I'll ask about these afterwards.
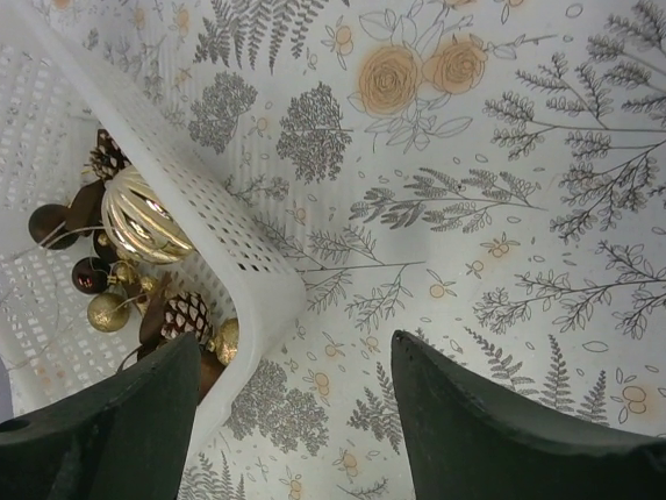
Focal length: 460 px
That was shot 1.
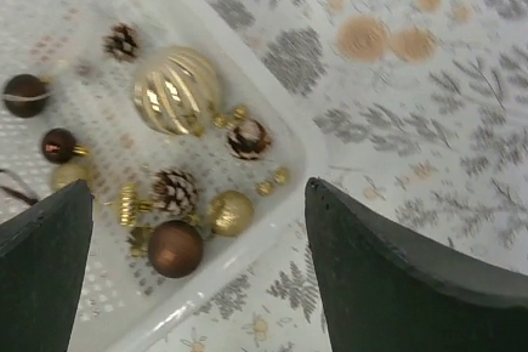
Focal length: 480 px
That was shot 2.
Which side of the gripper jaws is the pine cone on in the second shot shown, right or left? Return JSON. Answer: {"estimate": "left"}
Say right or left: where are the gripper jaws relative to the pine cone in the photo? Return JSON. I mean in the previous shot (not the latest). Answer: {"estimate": "right"}
